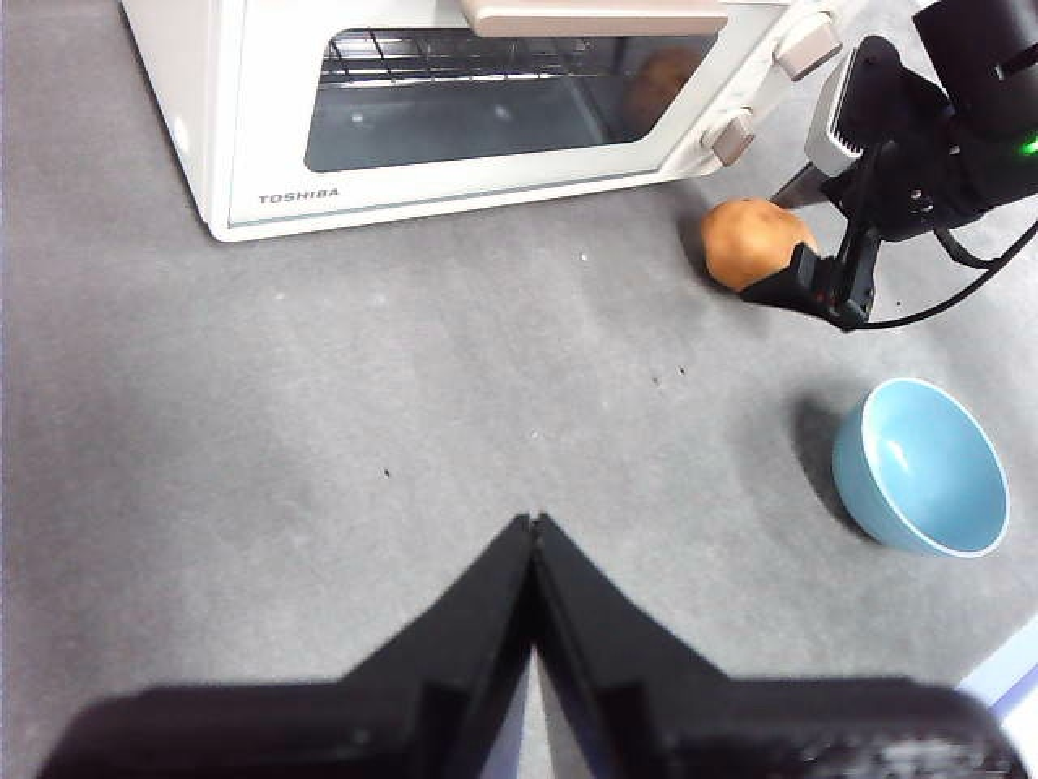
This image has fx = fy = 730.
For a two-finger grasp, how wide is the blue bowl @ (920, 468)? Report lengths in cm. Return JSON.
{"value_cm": 11.6}

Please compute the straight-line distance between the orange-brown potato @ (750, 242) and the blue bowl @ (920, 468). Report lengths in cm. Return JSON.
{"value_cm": 20.0}

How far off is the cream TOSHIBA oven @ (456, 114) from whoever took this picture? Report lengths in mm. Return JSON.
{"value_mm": 468}

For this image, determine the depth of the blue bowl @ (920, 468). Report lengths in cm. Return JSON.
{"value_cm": 52.1}

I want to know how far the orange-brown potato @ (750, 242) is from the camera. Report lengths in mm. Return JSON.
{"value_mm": 501}

